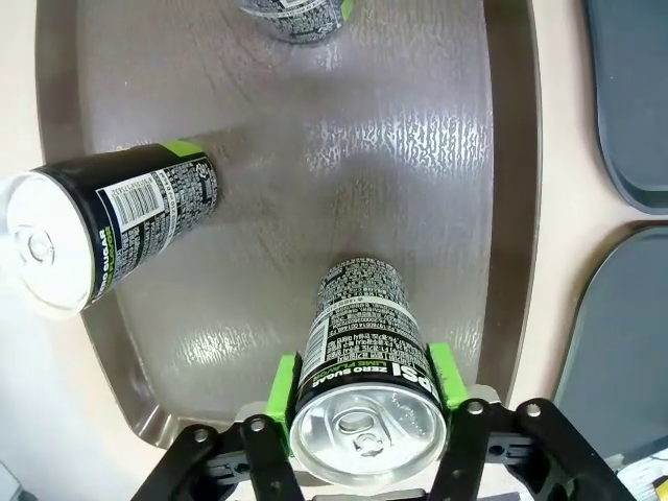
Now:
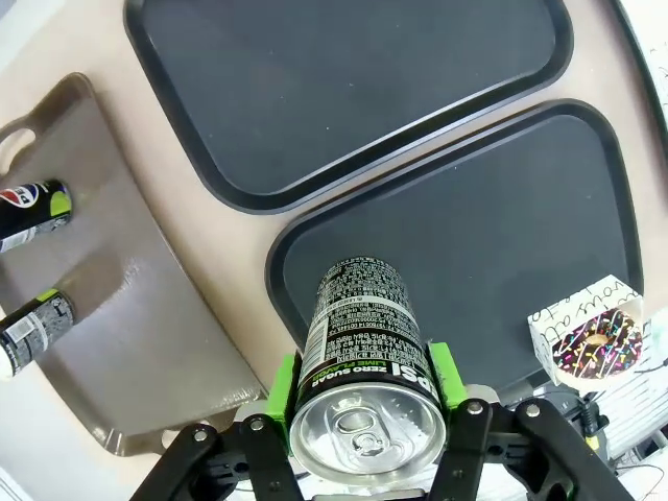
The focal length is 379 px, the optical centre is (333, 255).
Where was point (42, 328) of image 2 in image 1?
[174, 215]
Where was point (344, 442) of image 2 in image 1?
moved
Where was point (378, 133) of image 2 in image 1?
out of view
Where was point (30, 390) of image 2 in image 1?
[15, 293]
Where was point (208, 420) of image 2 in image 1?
hidden
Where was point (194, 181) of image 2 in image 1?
[570, 114]
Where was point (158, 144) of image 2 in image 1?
[545, 37]
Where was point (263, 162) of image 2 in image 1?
[643, 147]
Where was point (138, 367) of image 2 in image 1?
[288, 334]
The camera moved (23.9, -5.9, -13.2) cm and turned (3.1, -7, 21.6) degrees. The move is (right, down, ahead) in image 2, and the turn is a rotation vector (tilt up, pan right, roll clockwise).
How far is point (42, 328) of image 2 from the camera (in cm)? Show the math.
Match in image 1: (174, 215)
Lens distortion: too large to triangulate
Estimated depth ~ 29.0 cm
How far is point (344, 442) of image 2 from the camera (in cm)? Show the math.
Match in image 1: it moved, so can't triangulate
Estimated depth ~ 11.0 cm
